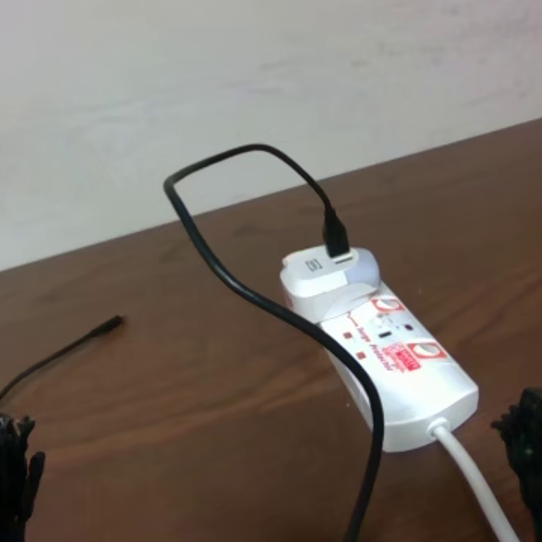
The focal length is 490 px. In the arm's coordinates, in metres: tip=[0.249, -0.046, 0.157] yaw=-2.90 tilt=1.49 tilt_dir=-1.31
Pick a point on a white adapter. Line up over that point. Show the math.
White adapter: pixel (339, 294)
Spot straight below the gripper: below the image
Gap right in the image ≈ 0.039 m
Gap up in the image ≈ 0.227 m
Image right, in the arm's axes = (cos(yaw), sin(yaw)) = (cos(-2.90), sin(-2.90)) = (-0.971, -0.239)
Image up, in the arm's axes = (-sin(yaw), cos(yaw)) = (0.239, -0.971)
Move = gap right × image right + gap up × image up = 0.039 × (-0.971, -0.239) + 0.227 × (0.239, -0.971) = (0.016, -0.230) m
Goal = tip + move = (0.249, -0.046) + (0.016, -0.230) = (0.265, -0.276) m
Distance to move = √(0.016² + (-0.230)²) = 0.231 m
Lined up before moving (within 0.02 m)? 0.231 ≥ 0.02, so no
